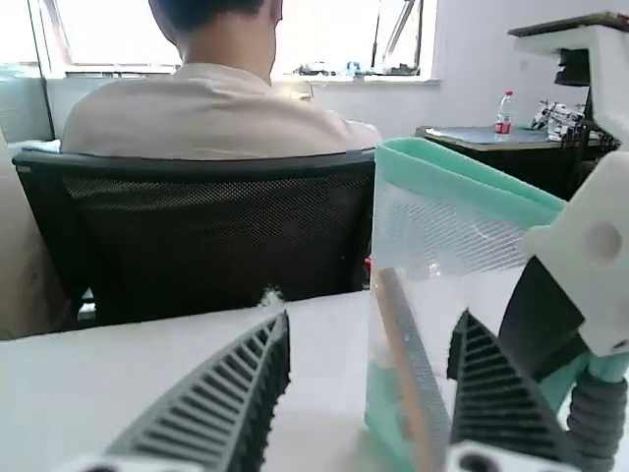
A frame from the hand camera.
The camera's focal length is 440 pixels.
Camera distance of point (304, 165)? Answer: about 52.6 centimeters
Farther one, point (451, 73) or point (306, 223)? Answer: point (451, 73)
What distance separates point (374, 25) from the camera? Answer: about 261.2 centimeters
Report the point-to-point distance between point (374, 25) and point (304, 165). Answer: about 241.6 centimeters
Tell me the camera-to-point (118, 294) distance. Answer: about 65.3 centimeters
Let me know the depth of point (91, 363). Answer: about 45.5 centimeters
